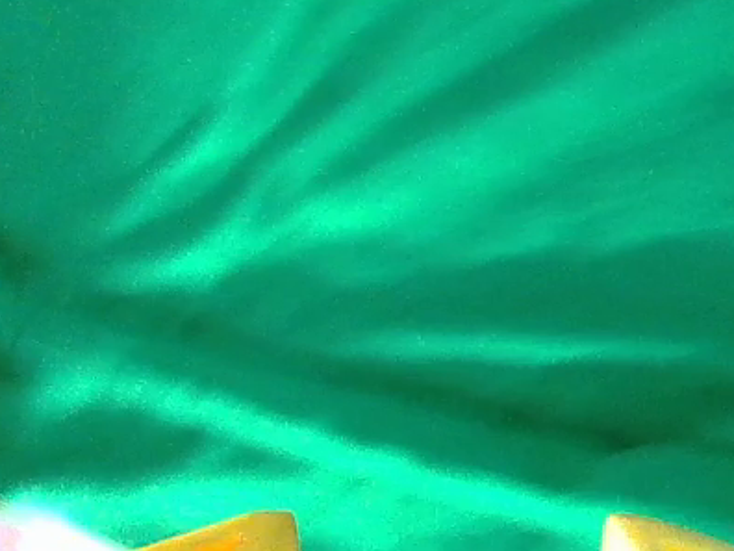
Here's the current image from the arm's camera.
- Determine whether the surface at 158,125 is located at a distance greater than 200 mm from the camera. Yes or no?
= Yes
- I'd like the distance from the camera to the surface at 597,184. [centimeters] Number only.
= 16.7
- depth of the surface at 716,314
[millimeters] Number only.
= 152
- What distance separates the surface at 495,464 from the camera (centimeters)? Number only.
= 18.6
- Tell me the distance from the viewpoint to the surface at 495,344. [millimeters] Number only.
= 184
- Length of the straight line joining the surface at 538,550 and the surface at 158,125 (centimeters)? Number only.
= 17.6
